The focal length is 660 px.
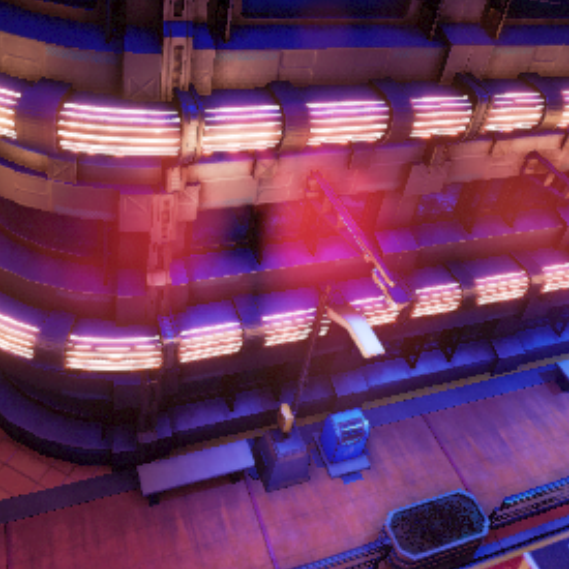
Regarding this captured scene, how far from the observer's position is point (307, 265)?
1337 cm

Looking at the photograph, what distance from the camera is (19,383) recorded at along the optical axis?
1548 centimetres

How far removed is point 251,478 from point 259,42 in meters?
10.2

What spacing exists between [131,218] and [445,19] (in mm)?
6283

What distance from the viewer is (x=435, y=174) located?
1266 centimetres

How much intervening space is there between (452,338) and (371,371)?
270 centimetres

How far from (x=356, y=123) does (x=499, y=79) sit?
3.39 metres

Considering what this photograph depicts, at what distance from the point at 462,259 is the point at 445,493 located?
5.10 metres

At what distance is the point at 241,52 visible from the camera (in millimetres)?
9385

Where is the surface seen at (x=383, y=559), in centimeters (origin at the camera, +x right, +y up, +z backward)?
(201, -541, -1482)

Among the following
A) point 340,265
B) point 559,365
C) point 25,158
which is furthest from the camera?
point 559,365

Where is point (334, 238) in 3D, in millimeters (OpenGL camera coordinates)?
(1023, 1043, -13831)

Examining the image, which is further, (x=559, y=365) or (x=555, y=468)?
(x=559, y=365)

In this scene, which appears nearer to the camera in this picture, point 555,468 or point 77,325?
point 77,325

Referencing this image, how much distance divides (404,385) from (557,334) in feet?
17.1

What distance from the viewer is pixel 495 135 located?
12.7 m

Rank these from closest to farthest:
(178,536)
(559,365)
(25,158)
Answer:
(25,158), (178,536), (559,365)

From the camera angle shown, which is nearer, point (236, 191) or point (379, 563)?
point (236, 191)

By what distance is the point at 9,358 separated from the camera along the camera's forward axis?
1367 centimetres

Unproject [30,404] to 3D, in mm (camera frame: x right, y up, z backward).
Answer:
(-5703, -2526, -15430)

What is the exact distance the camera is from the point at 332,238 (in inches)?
544

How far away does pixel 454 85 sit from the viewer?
1110cm

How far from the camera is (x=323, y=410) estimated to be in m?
17.5
